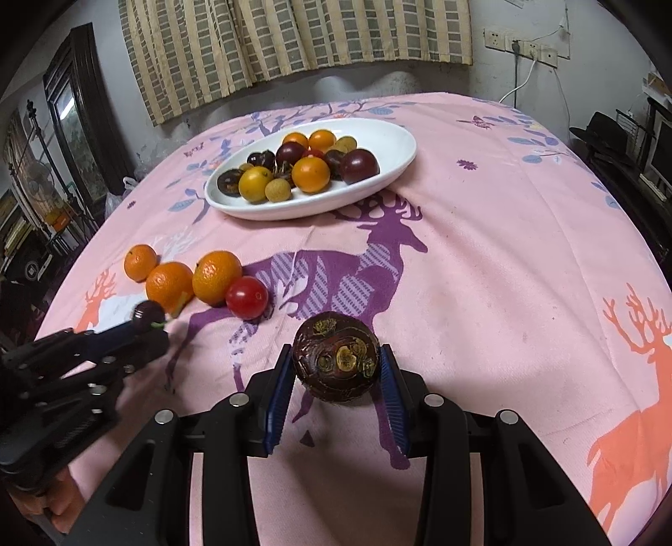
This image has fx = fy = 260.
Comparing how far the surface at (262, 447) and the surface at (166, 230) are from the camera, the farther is the surface at (166, 230).
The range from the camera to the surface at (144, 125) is 94.0cm.
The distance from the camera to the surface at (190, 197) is 33.7cm.
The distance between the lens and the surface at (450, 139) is 30.8cm.
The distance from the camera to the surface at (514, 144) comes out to 27.9cm.
